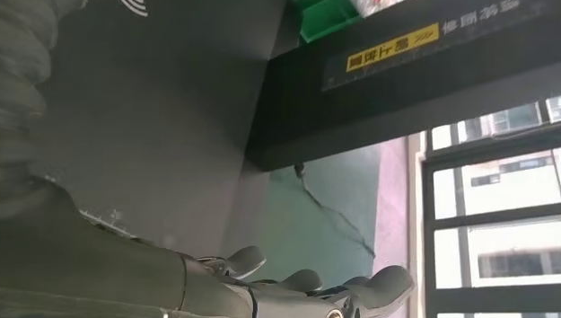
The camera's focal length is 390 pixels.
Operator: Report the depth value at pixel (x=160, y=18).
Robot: About 10.7 inches
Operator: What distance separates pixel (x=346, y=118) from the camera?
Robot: About 10.2 inches
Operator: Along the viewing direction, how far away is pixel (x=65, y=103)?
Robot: About 8.2 inches
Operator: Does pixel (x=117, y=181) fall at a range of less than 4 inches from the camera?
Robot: No
